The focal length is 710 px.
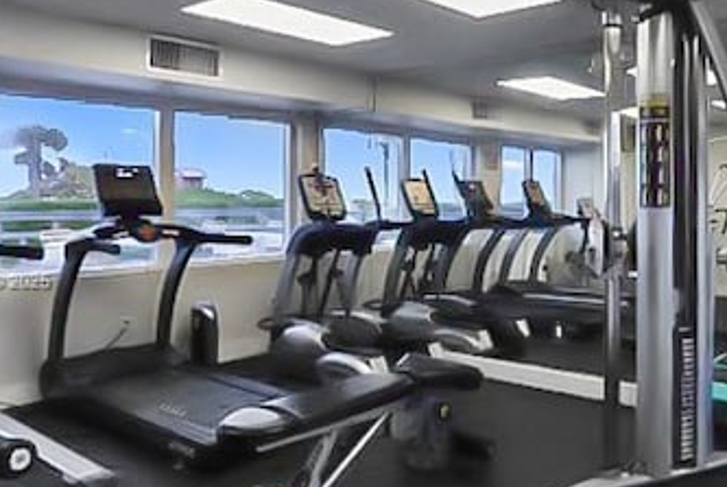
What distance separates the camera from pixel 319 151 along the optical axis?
6847mm

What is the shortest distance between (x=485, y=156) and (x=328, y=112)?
8.12ft

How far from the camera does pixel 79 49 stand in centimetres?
474

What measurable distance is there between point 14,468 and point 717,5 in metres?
4.00

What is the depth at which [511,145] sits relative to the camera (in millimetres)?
8486

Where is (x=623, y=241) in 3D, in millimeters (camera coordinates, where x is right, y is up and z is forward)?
(1069, 10, 2803)

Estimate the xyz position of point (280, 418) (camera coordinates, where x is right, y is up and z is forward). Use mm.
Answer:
(-263, -581, 2397)

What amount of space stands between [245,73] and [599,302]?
3.38 m

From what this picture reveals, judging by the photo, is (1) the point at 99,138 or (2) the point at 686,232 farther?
(1) the point at 99,138

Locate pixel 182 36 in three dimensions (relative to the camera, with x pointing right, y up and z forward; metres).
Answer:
(-1.18, 1.39, 5.14)

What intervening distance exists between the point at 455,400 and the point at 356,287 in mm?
2501

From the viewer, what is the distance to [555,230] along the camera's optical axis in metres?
7.38

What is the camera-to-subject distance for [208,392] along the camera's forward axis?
4.35 meters

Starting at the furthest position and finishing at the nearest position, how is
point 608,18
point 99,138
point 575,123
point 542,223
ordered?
point 575,123
point 542,223
point 99,138
point 608,18

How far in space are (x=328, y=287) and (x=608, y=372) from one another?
339 centimetres

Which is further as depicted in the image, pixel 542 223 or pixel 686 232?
pixel 542 223

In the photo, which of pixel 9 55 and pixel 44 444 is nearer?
pixel 44 444

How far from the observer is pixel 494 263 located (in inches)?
316

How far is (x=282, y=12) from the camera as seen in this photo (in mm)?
4626

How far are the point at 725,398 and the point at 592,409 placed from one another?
828 mm

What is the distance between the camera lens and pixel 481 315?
5477 mm

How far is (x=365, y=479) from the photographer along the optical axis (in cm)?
314

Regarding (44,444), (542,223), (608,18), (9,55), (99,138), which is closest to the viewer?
(608,18)
